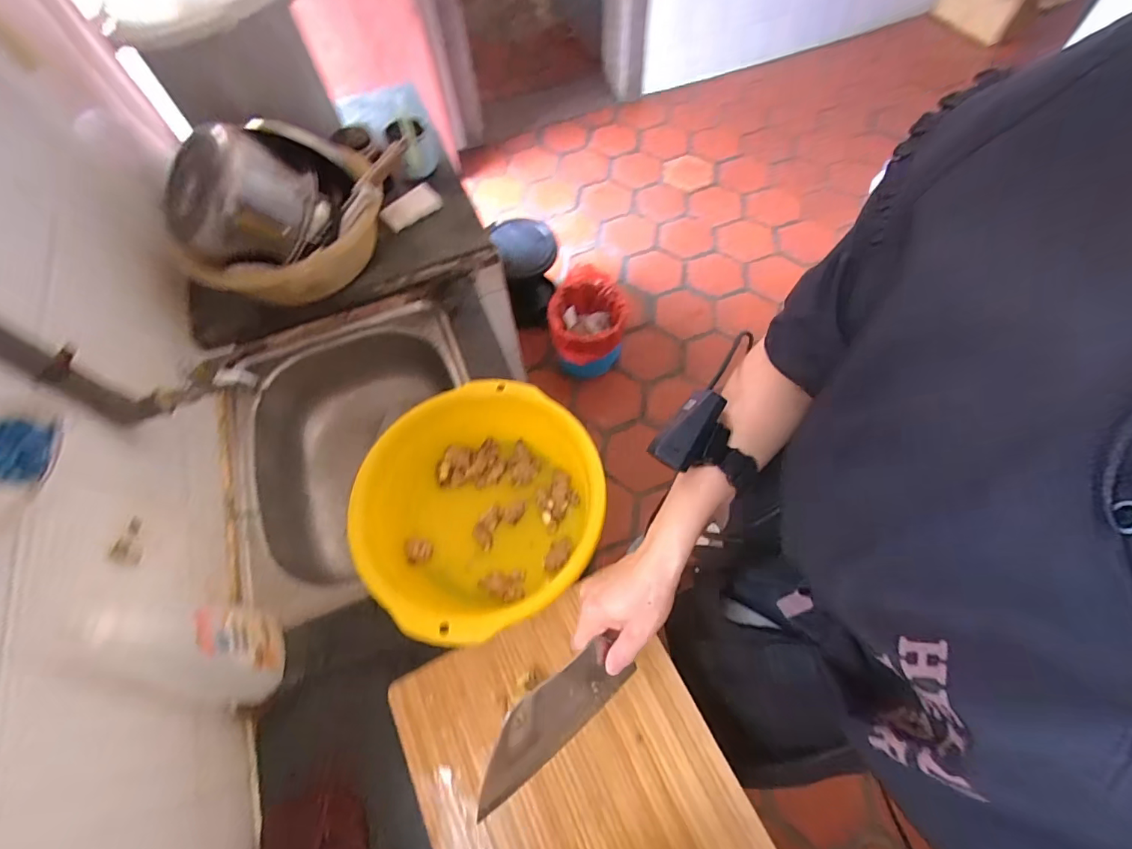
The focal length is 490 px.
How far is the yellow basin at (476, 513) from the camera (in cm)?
62.4
